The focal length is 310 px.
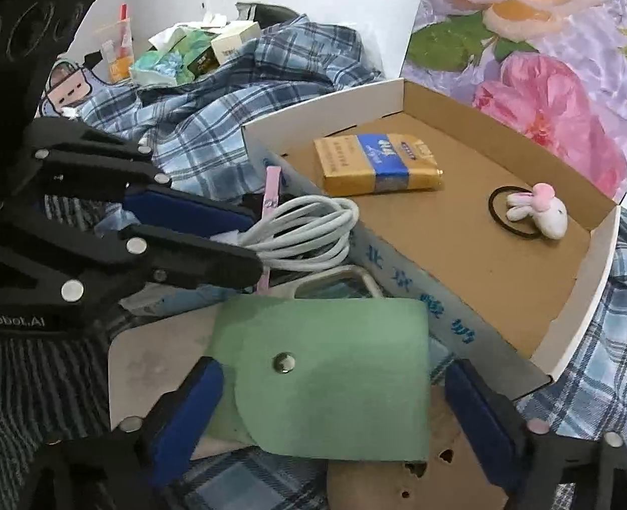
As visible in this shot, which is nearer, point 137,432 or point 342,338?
point 137,432

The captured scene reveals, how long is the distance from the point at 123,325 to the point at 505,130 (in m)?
0.323

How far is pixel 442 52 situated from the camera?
279 mm

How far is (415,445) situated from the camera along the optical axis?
8.7cm

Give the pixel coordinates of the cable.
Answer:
[303, 233]

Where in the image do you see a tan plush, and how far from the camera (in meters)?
(398, 509), 0.080 meters

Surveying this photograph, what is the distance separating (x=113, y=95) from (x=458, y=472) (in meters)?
0.542

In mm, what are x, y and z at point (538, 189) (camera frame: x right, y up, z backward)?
(161, 50, -175)

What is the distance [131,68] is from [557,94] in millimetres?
557

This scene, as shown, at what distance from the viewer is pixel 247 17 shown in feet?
1.625

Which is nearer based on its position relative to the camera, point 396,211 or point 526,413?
point 526,413

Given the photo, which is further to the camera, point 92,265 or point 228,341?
point 228,341

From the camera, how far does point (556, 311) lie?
0.144 m

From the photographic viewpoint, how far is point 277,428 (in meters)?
0.101

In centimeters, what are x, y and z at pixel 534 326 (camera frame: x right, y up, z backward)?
(12.6, -3.9, -14.0)

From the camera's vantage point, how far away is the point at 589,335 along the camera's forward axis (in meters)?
0.131

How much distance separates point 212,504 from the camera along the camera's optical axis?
0.094m

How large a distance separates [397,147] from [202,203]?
0.517 ft

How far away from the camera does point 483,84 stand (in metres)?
0.257

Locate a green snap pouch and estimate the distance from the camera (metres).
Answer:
[333,378], 0.109 metres
